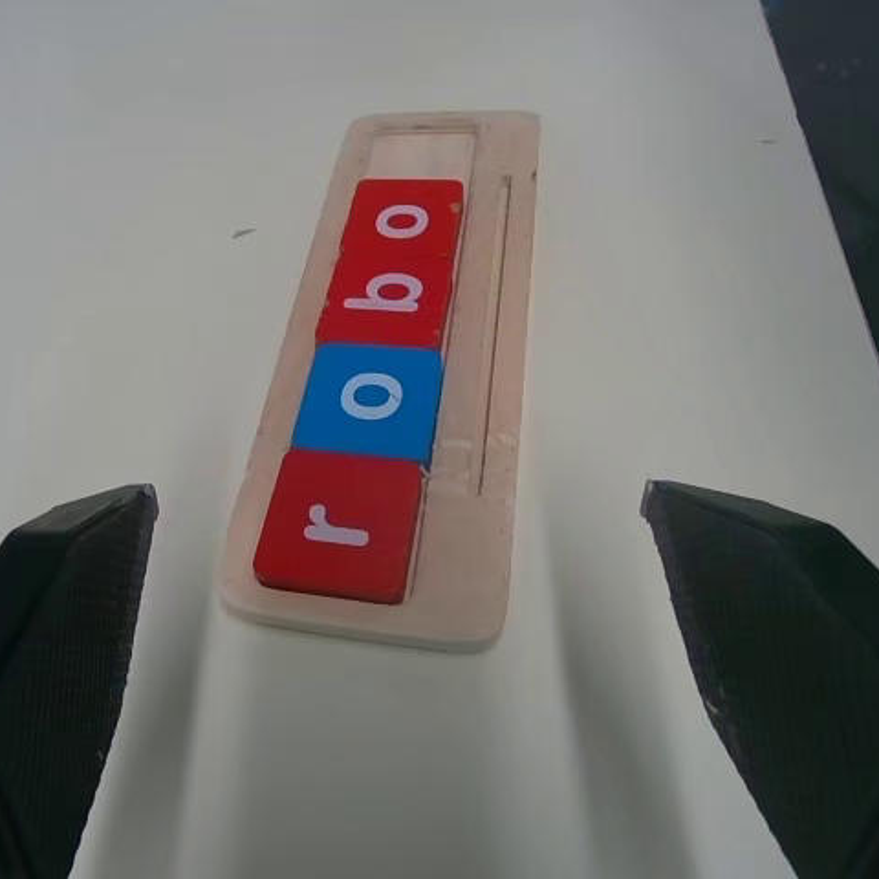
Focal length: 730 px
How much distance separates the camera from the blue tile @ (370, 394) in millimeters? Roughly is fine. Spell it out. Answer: one hundred fifty-one millimetres
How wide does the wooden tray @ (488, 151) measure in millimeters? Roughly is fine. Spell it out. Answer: fifty-four millimetres
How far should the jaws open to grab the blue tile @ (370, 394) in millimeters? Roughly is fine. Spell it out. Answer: twenty-eight millimetres
